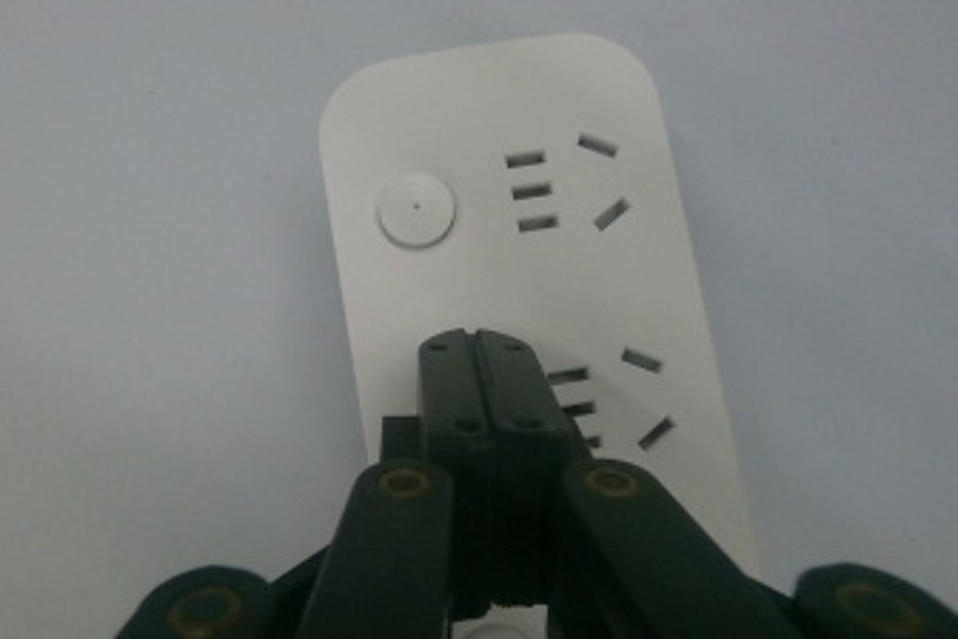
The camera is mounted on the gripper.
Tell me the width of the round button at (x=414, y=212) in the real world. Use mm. Approximately 14 mm.
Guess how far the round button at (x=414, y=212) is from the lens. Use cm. 11.5 cm from the camera.
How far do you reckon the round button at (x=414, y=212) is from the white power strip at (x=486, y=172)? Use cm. Close to 1.6 cm.
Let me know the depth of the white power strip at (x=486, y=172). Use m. Around 0.116 m.
